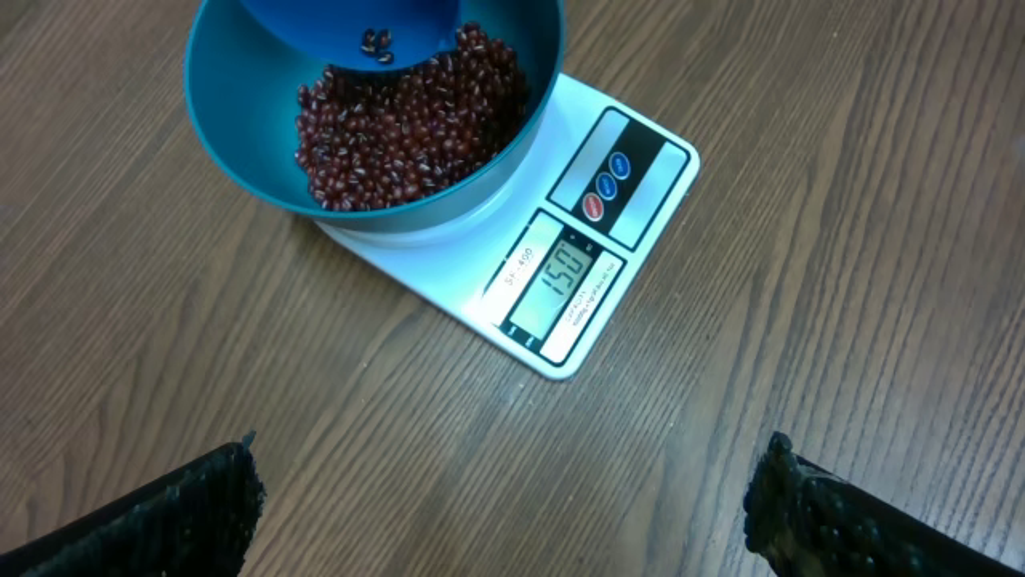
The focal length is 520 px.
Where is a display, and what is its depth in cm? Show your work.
Pixel: (564, 270)
Opposite edges: (526, 331), (575, 249)
Size in the image = √((575 - 526)² + (331 - 249)²) = 96 px
Actual size ≈ 5.1 cm
Distance = focal length · actual size / size in the image = 520 · 5.1 / 96 = 27.6 cm
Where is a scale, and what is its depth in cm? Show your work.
Pixel: (524, 266)
Opposite edges: (441, 308), (580, 82)
Size in the image = √((580 - 441)² + (308 - 82)²) = 265 px
Actual size ≈ 15.2 cm
Distance = focal length · actual size / size in the image = 520 · 15.2 / 265 = 29.8 cm
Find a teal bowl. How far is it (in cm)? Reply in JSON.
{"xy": [247, 71], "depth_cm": 25.6}
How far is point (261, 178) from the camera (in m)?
0.233
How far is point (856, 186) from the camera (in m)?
0.290
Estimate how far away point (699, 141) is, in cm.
30.7
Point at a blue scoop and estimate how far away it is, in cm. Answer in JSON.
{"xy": [322, 26], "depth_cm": 24.7}
